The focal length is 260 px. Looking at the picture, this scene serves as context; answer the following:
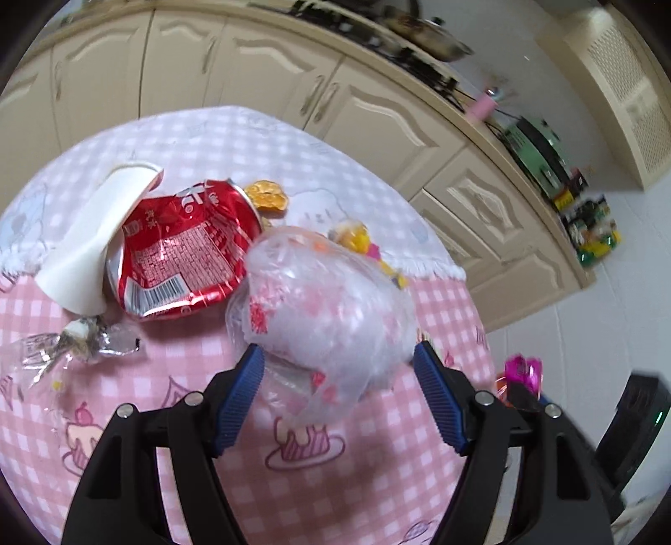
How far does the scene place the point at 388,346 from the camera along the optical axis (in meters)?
0.126

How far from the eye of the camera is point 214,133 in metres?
0.215

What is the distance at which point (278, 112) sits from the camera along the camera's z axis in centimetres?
65.7

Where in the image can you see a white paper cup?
[97,243]

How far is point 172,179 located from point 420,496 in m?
0.337

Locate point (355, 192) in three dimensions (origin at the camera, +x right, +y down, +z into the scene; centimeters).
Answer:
(1.9, -9.5, 26.7)

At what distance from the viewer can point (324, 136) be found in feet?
2.273

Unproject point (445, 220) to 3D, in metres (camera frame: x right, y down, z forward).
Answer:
(0.358, -0.200, 0.791)

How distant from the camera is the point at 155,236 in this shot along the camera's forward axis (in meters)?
0.126

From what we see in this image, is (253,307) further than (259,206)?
No

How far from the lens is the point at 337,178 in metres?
0.263

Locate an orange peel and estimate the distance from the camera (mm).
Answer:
[267, 196], 197 mm

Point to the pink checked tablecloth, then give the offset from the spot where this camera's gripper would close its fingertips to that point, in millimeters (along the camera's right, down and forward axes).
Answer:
(344,473), offset (5, 96, 10)

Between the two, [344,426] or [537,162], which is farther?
[537,162]

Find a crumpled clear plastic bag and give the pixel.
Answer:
(331,298)

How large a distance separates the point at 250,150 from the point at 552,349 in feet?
3.937

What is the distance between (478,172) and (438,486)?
74.3 cm

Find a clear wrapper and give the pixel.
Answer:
(63, 348)

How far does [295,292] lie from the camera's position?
0.107 meters

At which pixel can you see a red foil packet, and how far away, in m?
(180, 246), 0.131 m

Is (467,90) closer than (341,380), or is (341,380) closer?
(341,380)

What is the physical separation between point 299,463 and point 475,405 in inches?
4.73

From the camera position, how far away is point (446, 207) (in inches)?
29.57
